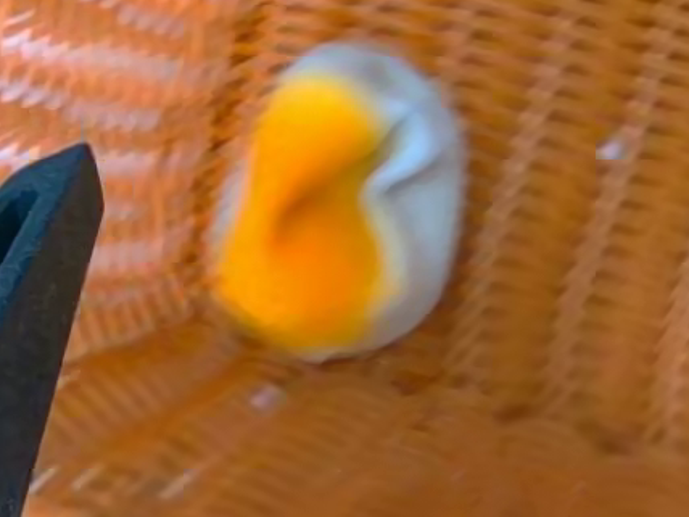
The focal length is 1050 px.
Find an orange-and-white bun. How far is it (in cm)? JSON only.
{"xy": [335, 234], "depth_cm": 23.2}
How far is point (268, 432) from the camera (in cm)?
22.7
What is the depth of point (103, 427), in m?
0.217
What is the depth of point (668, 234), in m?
0.238
